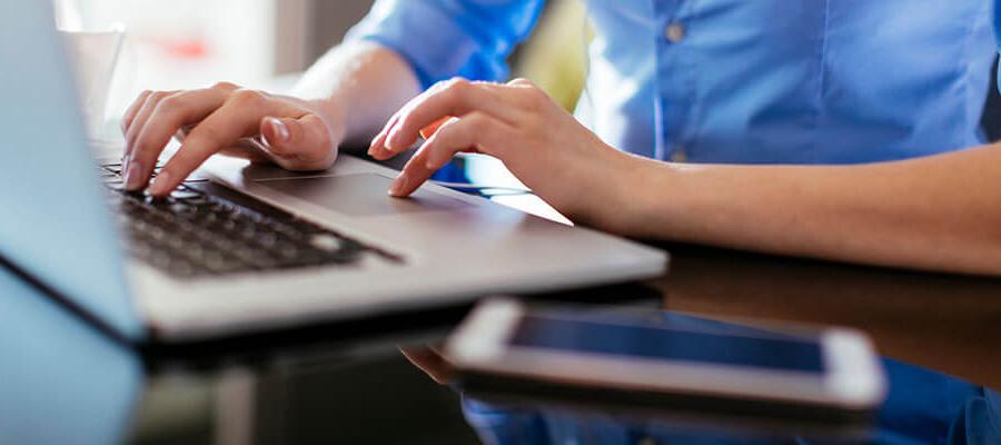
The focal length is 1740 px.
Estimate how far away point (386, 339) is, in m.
0.654
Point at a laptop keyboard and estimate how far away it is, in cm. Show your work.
Pixel: (224, 233)
Endpoints: (112, 206), (397, 261)
Size in pixels = √((397 − 112)² + (261 − 206)²) = 290 px
True size ≈ 12.0 cm
Distance = focal length × true size / size in pixels = 1740 × 12.0 / 290 = 72.0 cm
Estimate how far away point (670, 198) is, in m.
0.825
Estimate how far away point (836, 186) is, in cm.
82.3
